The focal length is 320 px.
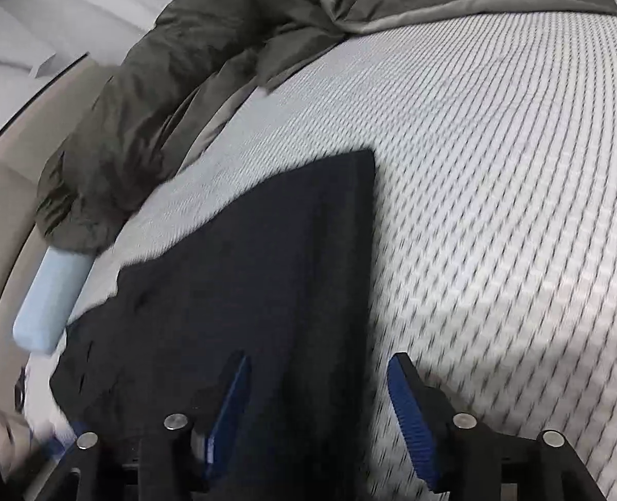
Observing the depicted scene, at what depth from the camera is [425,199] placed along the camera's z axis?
0.184 m

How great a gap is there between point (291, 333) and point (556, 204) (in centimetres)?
15.8

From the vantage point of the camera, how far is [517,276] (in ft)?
0.408

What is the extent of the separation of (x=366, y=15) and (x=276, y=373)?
53.6 centimetres

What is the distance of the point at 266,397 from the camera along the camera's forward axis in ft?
0.468

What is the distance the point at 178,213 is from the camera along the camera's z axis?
474 millimetres

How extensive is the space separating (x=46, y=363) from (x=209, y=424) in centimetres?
92.7

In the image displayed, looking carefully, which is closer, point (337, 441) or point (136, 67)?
point (337, 441)

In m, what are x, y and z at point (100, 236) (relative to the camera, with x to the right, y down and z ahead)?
(-0.557, -0.050, 0.717)

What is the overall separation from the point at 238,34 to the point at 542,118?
663 mm

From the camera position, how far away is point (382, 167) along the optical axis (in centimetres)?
22.5

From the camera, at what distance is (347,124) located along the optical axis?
0.294 metres

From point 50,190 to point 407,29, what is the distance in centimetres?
95.7

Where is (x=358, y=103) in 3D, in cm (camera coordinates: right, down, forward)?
(5.2, -15.6, 30.6)

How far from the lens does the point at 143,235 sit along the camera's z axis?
542 mm

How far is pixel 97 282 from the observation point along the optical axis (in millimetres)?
626

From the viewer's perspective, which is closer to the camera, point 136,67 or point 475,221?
point 475,221

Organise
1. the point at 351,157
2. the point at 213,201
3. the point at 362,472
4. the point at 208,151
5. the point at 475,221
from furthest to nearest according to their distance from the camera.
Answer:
the point at 208,151, the point at 213,201, the point at 351,157, the point at 475,221, the point at 362,472

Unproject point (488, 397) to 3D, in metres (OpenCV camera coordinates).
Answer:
(0.074, 0.059, 0.104)

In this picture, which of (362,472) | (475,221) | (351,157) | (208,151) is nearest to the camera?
(362,472)

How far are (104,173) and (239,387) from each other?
720mm

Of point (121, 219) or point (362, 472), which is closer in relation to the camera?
point (362, 472)

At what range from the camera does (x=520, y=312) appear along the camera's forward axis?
0.115 meters
